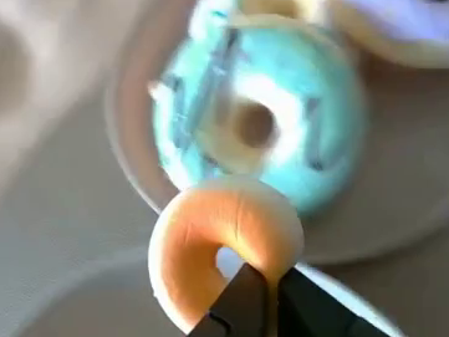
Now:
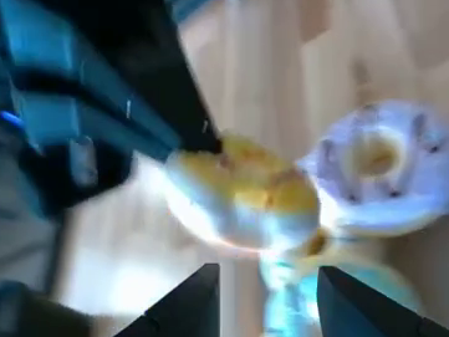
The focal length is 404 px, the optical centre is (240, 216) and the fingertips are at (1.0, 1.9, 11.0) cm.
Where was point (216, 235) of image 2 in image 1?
out of view
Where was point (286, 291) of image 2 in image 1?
[222, 36]
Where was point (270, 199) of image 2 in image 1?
out of view
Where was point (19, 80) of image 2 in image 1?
out of view
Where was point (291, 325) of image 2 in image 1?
[203, 82]
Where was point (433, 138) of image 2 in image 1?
out of view
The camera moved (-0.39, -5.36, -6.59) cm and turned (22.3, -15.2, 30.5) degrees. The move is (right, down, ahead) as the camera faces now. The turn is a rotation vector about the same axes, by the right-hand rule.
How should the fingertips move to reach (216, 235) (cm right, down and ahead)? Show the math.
Match in image 1: out of view, so can't triangulate
Depth by eye ≈ 13.4 cm
Right of the camera = (x - centre x) * depth / focal length = (216 - 240) * 13.4 / 404 = -0.8 cm
Down from the camera = (y - centre y) * depth / focal length = (235 - 216) * 13.4 / 404 = 0.6 cm
From the fingertips = (right, down, depth) - fingertips = (-0.8, 0.6, 13.4) - (1.0, 1.9, 11.0) = (-1.8, -1.3, 2.4) cm
Between the fingers? no
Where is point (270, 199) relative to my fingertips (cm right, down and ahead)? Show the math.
Match in image 1: out of view, so can't triangulate
Depth by eye ≈ 13.3 cm
Right of the camera = (x - centre x) * depth / focal length = (270 - 240) * 13.3 / 404 = 1.0 cm
Down from the camera = (y - centre y) * depth / focal length = (199 - 216) * 13.3 / 404 = -0.6 cm
From the fingertips = (right, down, depth) - fingertips = (1.0, -0.6, 13.3) - (1.0, 1.9, 11.0) = (0.0, -2.5, 2.3) cm
Between the fingers? no
